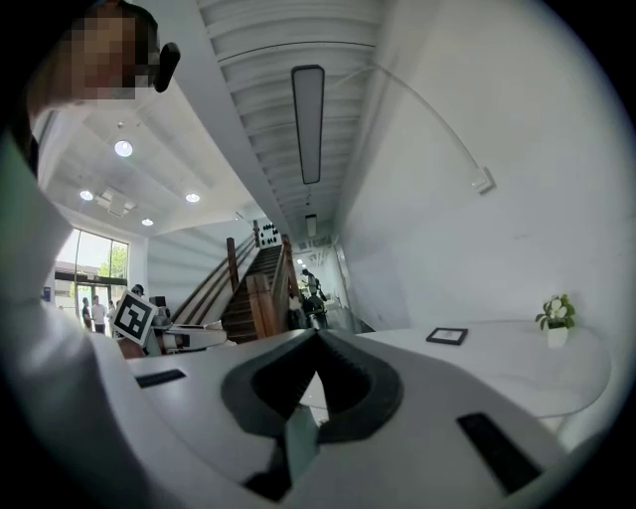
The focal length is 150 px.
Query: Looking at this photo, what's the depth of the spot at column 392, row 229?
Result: About 1.33 meters
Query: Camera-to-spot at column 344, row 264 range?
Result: About 3.94 meters
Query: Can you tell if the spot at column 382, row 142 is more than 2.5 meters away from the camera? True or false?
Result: False
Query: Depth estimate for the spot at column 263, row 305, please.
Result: About 1.22 meters
